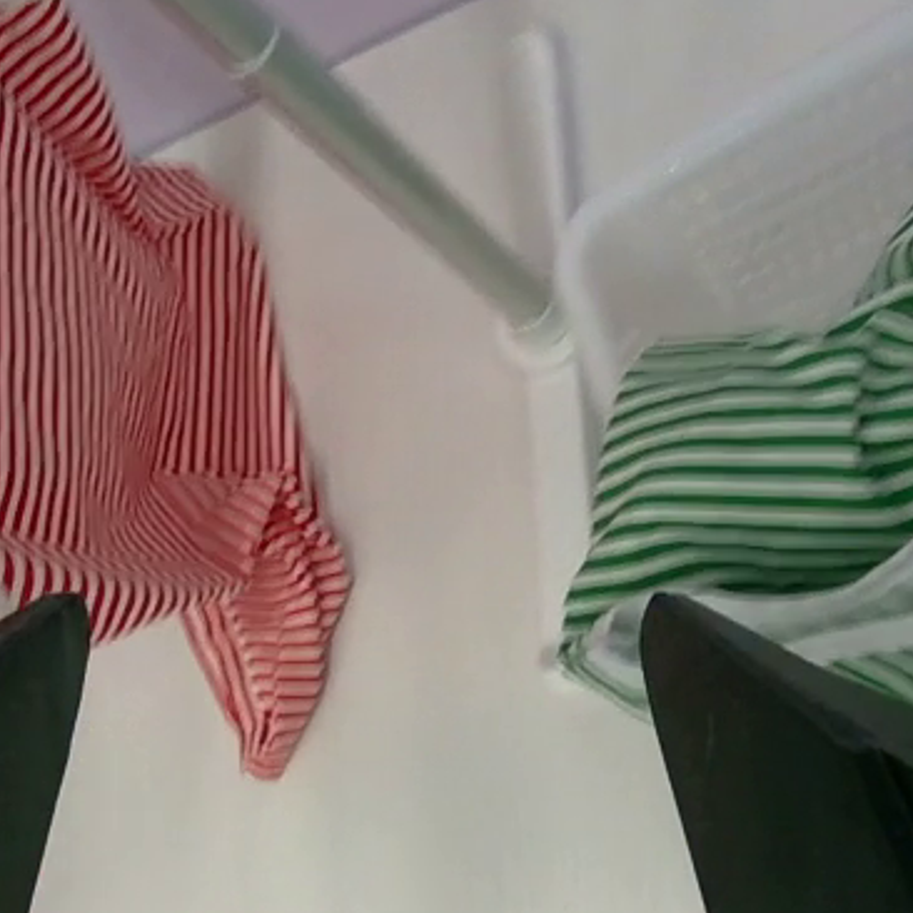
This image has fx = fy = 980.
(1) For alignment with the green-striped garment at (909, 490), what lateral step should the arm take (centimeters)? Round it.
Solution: The horizontal offset in the image from the tool tip to the green-striped garment at (909, 490) is 16 cm right.
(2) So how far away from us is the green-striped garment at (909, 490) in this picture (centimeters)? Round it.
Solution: Seen from the camera, the green-striped garment at (909, 490) lies at a depth of 29 cm.
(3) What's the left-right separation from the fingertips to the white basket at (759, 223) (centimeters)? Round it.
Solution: For the fingers to line up with the white basket at (759, 223), the hand should shift 17 cm right.
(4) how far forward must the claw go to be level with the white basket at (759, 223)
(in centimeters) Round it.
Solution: For the fingertips to be even with the white basket at (759, 223), the arm must advance 27 cm.
